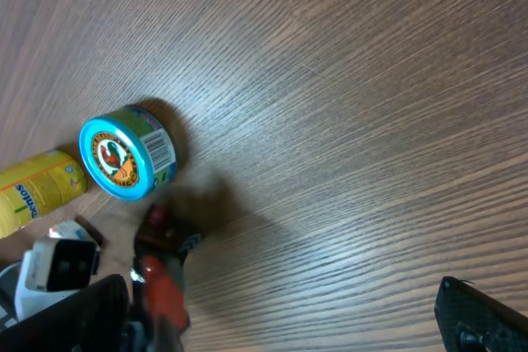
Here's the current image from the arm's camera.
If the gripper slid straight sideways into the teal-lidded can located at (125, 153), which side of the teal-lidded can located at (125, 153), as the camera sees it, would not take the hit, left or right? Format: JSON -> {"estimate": "left"}
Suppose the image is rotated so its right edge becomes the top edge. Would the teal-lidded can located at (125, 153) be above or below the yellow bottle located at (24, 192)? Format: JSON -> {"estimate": "above"}
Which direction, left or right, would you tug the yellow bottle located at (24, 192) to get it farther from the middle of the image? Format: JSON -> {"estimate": "left"}
